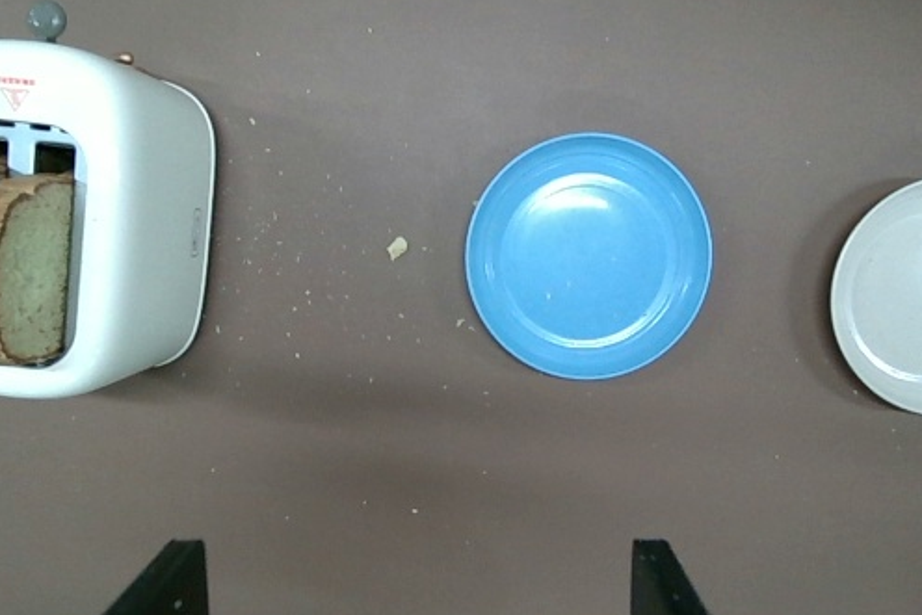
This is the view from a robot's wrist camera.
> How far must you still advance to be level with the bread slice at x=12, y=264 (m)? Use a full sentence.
For the fingertips to be even with the bread slice at x=12, y=264, the arm must advance 0.230 meters.
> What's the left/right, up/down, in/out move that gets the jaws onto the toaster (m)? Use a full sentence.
Your fingertips get to the toaster if you move the hand 0.246 meters to the left, 0.145 meters up and 0.282 meters forward.
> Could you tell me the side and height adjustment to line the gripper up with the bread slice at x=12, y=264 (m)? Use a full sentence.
Centering the claw on the bread slice at x=12, y=264 means moving it 0.238 meters to the left and 0.052 meters up.
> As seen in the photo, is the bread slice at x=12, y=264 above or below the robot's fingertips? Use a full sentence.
In the photo, the bread slice at x=12, y=264 is above the robot's fingertips.
